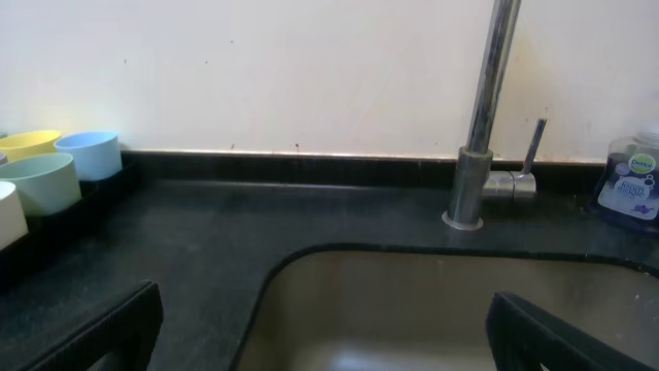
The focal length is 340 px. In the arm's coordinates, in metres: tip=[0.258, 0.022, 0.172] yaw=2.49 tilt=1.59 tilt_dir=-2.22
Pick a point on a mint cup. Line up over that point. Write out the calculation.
Mint cup: at (42, 174)
Going straight down, the gripper lands: below the picture
Gap right in the picture ≈ -0.317 m
Gap up in the picture ≈ 0.252 m
Picture right, in the arm's axes = (cos(yaw), sin(yaw)) = (cos(2.49), sin(2.49)) = (-0.795, 0.606)
Picture up, in the arm's axes = (-sin(yaw), cos(yaw)) = (-0.606, -0.795)
Move = gap right · picture right + gap up · picture up = -0.317 · (-0.795, 0.606) + 0.252 · (-0.606, -0.795) = (0.099, -0.392) m
New position = tip + move = (0.258, 0.022) + (0.099, -0.392) = (0.357, -0.370) m
Distance to move = √(0.099² + (-0.392)²) = 0.404 m
Lined up before the move (within 0.02 m)? 0.404 ≥ 0.02, so no
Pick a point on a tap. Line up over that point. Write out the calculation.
Tap: at (479, 183)
Going straight down, the gripper lands: below the picture
Gap right in the picture ≈ 0.160 m
Gap up in the picture ≈ 0.270 m
Picture right, in the arm's axes = (cos(yaw), sin(yaw)) = (cos(2.49), sin(2.49)) = (-0.795, 0.606)
Picture up, in the arm's axes = (-sin(yaw), cos(yaw)) = (-0.606, -0.795)
Move = gap right · picture right + gap up · picture up = 0.160 · (-0.795, 0.606) + 0.270 · (-0.606, -0.795) = (-0.291, -0.118) m
New position = tip + move = (0.258, 0.022) + (-0.291, -0.118) = (-0.033, -0.096) m
Distance to move = √((-0.291)² + (-0.118)²) = 0.314 m
Lined up before the move (within 0.02 m)? 0.314 ≥ 0.02, so no
